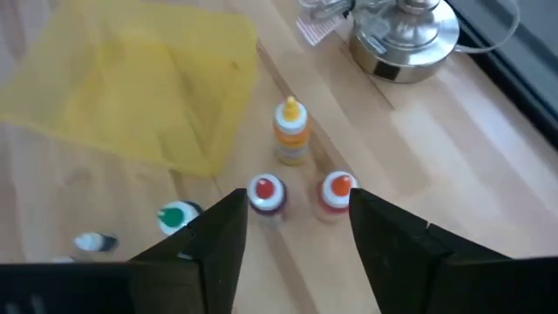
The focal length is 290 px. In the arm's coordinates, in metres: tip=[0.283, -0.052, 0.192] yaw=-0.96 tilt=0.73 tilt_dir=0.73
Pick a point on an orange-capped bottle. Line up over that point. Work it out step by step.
Orange-capped bottle: pixel (291, 126)
Spot straight below the gripper: (307, 242)
Error right in the picture ≈ -0.010 m
Error up in the picture ≈ 0.088 m
Picture right, in the arm's axes = (cos(yaw), sin(yaw)) = (cos(-0.96), sin(-0.96)) = (0.574, -0.819)
Picture up, in the arm's axes = (-sin(yaw), cos(yaw)) = (0.819, 0.574)
Move = error right · picture right + error up · picture up = -0.010 · (0.574, -0.819) + 0.088 · (0.819, 0.574) = (0.066, 0.059) m
Target = tip + move = (0.283, -0.052) + (0.066, 0.059) = (0.349, 0.007) m
Length of the move = √(0.066² + 0.059²) = 0.089 m
Lined up before the move (within 0.02 m)? 0.089 ≥ 0.02, so no
